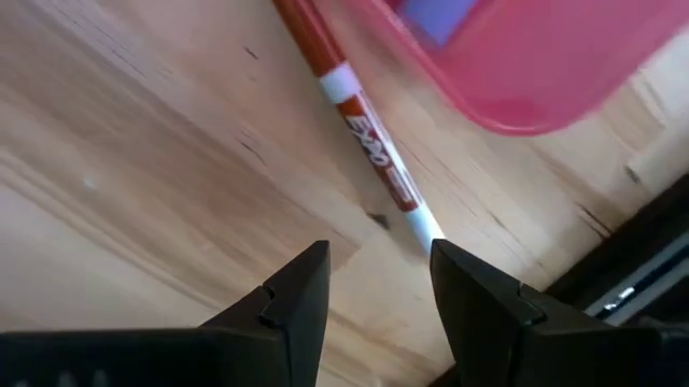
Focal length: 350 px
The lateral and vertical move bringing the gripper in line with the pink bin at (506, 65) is 4.6 cm to the right and 5.5 cm up.
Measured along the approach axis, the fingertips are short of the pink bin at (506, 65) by 3.8 cm.
